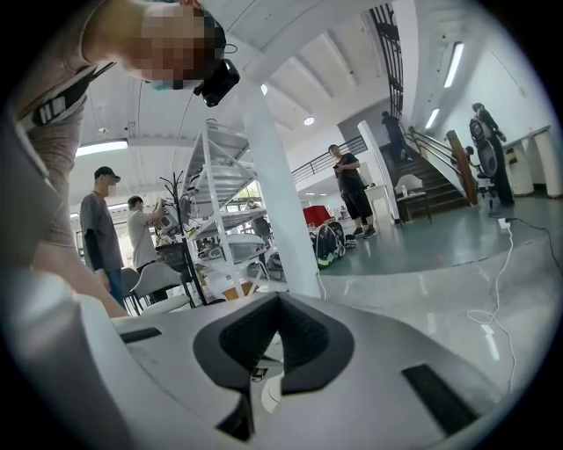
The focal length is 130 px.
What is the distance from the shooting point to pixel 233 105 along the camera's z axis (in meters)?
1.332

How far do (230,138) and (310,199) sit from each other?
6.985 metres

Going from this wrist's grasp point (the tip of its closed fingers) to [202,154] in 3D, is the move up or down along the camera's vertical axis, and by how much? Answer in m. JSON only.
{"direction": "up", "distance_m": 0.792}

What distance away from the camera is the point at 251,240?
107.2 centimetres

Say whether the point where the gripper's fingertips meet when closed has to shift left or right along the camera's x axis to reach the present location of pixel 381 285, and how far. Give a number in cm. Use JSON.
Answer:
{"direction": "right", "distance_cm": 68.8}

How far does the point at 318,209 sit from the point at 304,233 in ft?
4.691

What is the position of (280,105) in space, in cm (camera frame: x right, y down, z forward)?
(1.6, -433.9, 389.9)

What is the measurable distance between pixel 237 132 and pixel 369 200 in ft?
7.345

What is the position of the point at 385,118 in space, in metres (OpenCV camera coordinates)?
(3.993, -4.014, 3.384)

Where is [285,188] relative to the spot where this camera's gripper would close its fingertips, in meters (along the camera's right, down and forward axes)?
(0.055, -0.354, 0.982)

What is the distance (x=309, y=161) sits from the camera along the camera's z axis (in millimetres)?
5883

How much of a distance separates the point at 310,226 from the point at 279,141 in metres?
1.623

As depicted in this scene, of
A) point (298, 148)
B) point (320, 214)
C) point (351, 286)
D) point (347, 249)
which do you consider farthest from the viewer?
point (298, 148)

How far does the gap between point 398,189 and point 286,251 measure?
76.70 inches

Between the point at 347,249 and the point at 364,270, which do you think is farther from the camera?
the point at 347,249

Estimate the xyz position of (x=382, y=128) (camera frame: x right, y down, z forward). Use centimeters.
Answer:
(384.7, -360.2, 359.5)

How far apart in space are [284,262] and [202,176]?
3.222ft

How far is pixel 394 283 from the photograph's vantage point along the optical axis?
65.9 cm

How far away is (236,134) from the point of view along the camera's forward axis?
112.4cm

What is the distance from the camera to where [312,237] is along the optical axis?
49.84 inches

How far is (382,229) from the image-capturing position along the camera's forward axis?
1759 mm

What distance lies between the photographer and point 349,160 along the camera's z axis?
5.508 ft

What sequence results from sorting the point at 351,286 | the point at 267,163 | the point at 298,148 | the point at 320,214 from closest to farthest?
the point at 351,286 < the point at 267,163 < the point at 320,214 < the point at 298,148

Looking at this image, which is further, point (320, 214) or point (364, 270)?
point (320, 214)

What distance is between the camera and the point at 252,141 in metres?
1.115

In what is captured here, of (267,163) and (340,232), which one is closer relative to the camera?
(267,163)

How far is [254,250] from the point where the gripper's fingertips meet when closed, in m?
0.998
